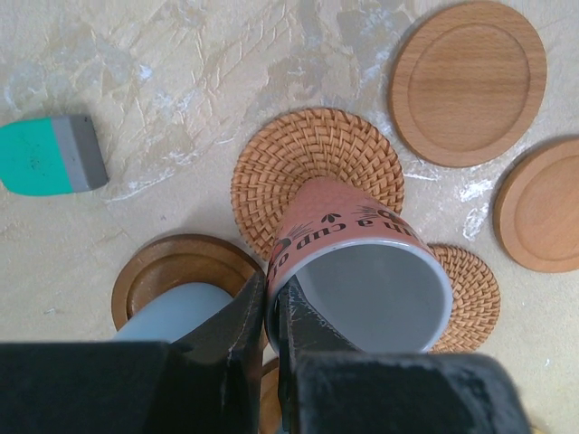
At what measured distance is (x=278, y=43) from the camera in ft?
0.648

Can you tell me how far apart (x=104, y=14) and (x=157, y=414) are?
0.226 m

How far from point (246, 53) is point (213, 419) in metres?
0.192

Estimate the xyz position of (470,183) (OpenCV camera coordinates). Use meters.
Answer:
(0.113, -0.023, 0.223)

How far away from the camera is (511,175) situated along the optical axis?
0.717ft

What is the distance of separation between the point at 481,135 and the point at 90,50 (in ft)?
0.763

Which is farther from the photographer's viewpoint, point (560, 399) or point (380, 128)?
point (560, 399)

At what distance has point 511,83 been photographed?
7.89 inches

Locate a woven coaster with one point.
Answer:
(316,163)

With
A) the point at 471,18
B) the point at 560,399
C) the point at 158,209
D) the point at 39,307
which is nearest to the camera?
the point at 471,18

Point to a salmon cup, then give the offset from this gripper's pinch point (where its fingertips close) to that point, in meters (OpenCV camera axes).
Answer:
(362, 262), offset (0.042, -0.004, 0.025)

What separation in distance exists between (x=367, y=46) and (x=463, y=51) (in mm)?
54

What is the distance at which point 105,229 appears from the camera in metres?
0.229

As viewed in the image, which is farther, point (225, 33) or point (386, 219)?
point (225, 33)

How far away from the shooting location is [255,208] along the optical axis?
221mm

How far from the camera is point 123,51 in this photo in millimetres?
198

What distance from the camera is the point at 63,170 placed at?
195 millimetres

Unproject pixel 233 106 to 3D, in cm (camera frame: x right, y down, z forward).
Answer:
(-3.5, -6.7, 20.7)

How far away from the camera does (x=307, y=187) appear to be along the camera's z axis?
0.659 ft
